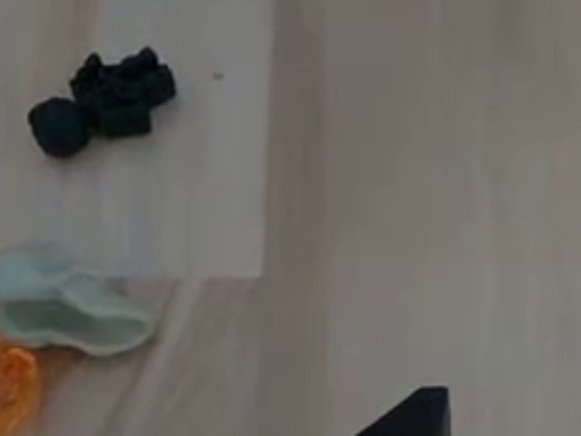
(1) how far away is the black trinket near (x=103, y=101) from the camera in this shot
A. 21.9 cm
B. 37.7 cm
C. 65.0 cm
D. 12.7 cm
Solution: A
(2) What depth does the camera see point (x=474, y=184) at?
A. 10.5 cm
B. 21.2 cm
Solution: B
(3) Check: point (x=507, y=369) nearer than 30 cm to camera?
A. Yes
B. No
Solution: A
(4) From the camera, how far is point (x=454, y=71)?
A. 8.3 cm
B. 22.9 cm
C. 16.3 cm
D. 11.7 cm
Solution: B
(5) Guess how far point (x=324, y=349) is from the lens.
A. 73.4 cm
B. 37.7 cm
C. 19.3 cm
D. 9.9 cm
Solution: C
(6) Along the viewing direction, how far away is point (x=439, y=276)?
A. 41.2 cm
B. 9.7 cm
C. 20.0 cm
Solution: C
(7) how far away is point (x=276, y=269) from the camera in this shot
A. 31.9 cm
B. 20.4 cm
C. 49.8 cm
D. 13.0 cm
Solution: B
